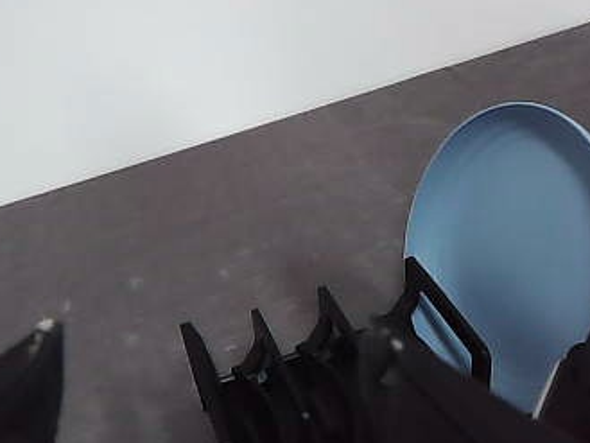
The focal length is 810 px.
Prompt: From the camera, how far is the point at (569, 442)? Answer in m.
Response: 0.095

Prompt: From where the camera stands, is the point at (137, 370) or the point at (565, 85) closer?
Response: point at (137, 370)

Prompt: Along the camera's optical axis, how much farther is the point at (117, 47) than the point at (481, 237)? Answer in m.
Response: 0.220

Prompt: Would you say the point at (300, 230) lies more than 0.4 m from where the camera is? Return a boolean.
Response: True

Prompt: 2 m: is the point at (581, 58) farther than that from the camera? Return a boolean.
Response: False

